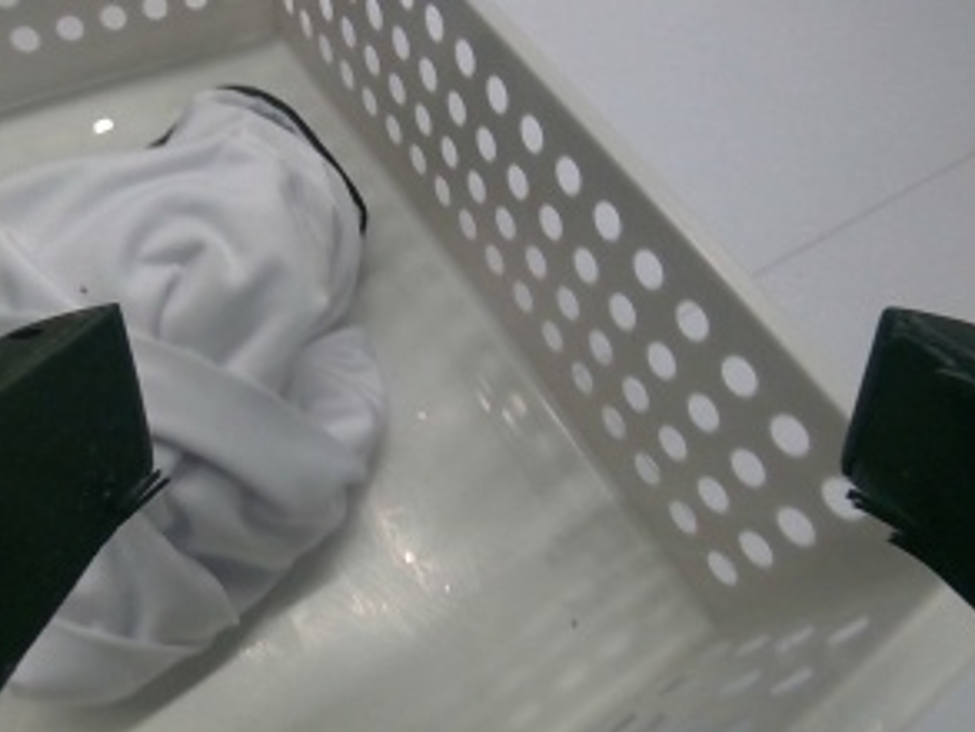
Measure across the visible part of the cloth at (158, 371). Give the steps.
Actual size: about 10.8 cm
Edges: (77, 162), (250, 605)
Apparent size = sqrt((250 - 77)^2 + (605 - 162)^2) = 476 px
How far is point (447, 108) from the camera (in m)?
0.201
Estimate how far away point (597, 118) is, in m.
0.157
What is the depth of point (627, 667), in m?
0.185
